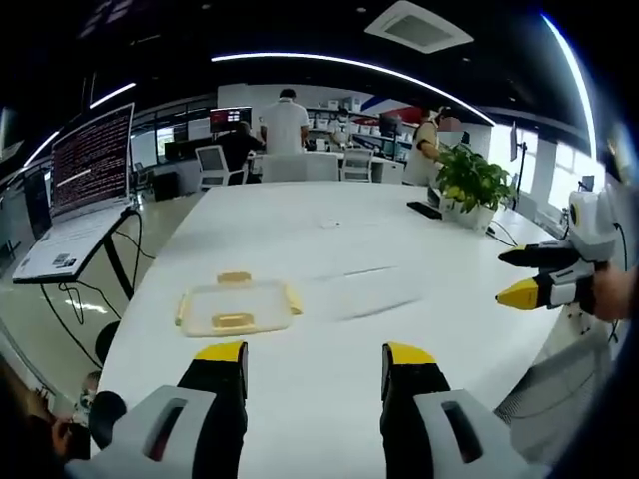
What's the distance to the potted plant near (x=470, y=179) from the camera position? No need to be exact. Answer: 61 cm
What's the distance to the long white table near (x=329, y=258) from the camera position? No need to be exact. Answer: 45 cm
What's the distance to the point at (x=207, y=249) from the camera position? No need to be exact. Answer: 46 cm
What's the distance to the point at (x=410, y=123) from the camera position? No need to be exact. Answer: 475 cm
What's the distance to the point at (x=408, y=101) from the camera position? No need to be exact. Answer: 452 cm
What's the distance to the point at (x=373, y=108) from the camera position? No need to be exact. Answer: 479 cm
